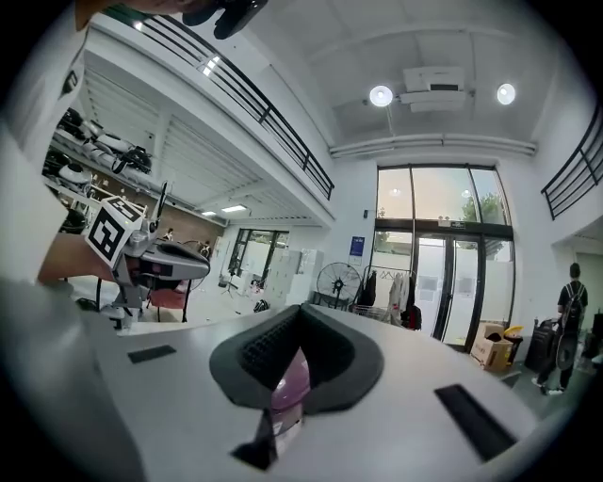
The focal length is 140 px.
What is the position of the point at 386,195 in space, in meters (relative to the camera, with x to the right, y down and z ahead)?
(2.230, -1.096, 3.348)

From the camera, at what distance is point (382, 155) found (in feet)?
11.16

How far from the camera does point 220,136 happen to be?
1358mm

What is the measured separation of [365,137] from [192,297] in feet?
21.93

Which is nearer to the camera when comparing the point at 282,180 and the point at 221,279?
the point at 282,180

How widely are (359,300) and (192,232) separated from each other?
21.394ft

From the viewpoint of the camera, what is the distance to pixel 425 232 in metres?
2.59

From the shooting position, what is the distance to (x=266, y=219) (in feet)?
17.52

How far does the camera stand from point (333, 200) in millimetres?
3934

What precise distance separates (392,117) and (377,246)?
3.70m

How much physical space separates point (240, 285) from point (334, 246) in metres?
3.56

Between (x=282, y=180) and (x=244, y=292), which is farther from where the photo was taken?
(x=244, y=292)

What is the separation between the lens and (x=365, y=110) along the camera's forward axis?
122.33 inches

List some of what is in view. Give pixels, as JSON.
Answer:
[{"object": "cooker", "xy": [287, 390]}]

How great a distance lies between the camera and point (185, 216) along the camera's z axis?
4.90m

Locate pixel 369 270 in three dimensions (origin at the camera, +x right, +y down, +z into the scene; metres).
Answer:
(1.511, 0.752, 2.951)

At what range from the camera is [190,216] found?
16.734 ft

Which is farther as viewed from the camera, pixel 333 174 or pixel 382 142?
pixel 333 174
